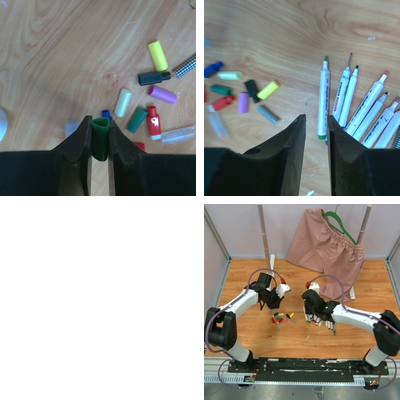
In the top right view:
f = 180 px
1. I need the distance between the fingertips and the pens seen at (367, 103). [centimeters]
Close to 10.1 cm.
